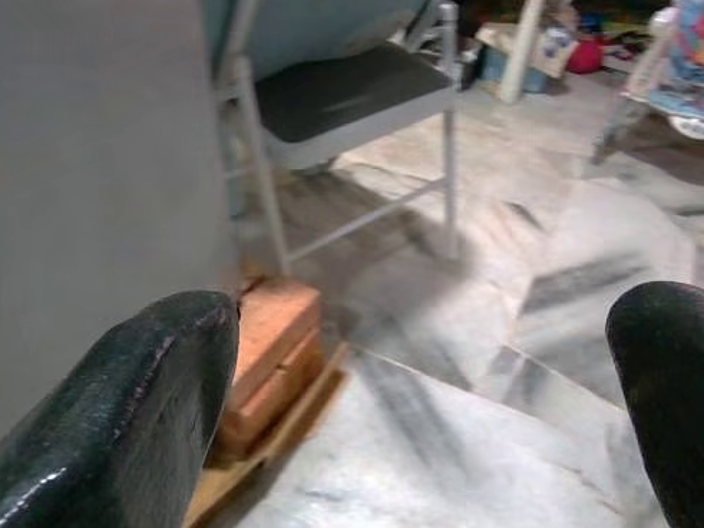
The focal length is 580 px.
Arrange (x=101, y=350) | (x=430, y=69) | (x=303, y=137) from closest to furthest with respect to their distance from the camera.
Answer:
(x=101, y=350)
(x=303, y=137)
(x=430, y=69)

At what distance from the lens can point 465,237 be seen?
1.279m

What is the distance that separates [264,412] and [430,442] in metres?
0.271

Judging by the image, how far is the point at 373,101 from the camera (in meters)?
0.898

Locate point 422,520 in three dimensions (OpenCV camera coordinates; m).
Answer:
(0.102, 0.370, 0.822)

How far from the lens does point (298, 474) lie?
2.836 ft

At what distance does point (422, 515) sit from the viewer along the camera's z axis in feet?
2.713

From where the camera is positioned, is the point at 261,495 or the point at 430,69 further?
the point at 430,69

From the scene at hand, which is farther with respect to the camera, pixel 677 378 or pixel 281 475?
pixel 281 475

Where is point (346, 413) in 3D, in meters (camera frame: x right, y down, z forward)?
(-0.009, 0.245, 0.942)

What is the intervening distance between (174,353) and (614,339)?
71 millimetres

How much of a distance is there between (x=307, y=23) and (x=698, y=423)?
0.840 m

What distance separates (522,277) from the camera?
119.6 cm

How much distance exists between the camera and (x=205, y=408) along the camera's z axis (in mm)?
89

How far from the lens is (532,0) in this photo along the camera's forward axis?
1.563 meters

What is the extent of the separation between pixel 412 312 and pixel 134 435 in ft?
3.476

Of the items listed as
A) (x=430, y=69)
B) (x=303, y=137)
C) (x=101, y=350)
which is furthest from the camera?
(x=430, y=69)

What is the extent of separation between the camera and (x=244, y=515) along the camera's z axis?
816 mm

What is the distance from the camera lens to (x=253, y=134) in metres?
0.807

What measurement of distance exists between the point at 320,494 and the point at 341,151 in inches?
19.92

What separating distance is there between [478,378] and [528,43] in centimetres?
108.7

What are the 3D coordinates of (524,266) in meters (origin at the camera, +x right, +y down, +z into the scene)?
(0.368, 0.005, 1.222)

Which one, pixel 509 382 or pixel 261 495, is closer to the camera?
pixel 261 495
